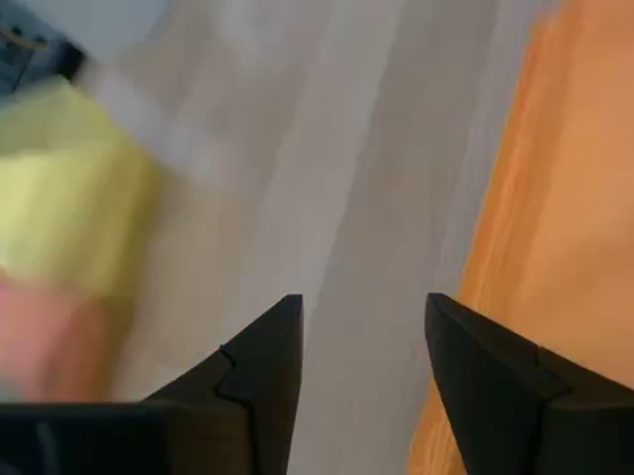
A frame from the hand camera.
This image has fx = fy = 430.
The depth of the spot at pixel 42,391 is 20 centimeters.
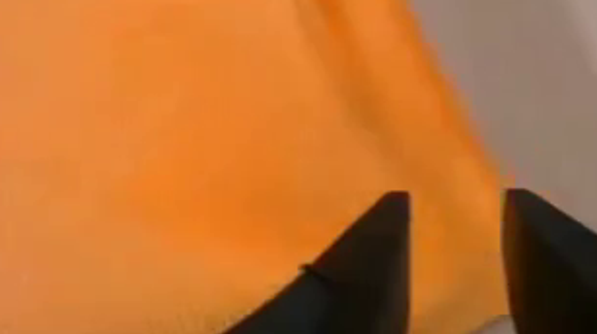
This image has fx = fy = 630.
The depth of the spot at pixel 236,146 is 18 centimeters.
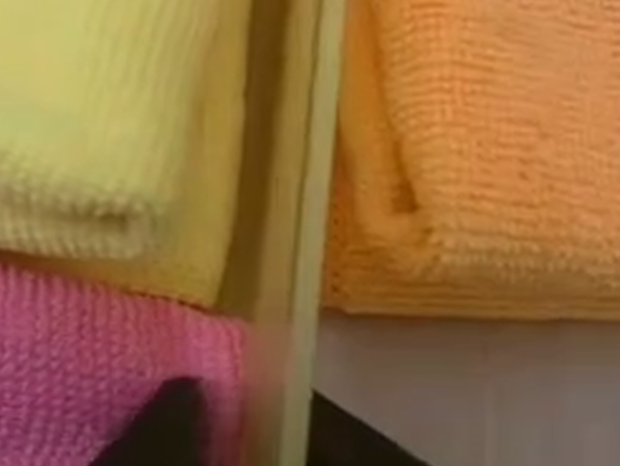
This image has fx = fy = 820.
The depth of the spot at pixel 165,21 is 11 centimeters.
